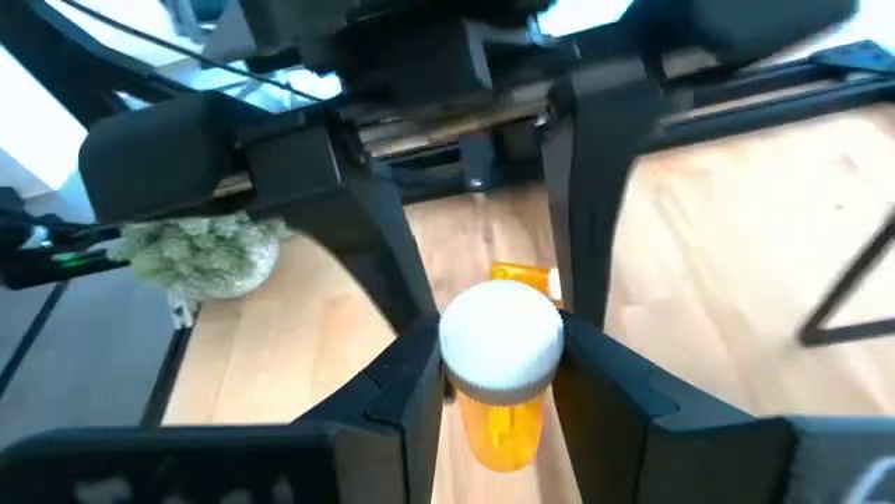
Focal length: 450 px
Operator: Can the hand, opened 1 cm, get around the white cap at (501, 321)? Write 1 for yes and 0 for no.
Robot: 0
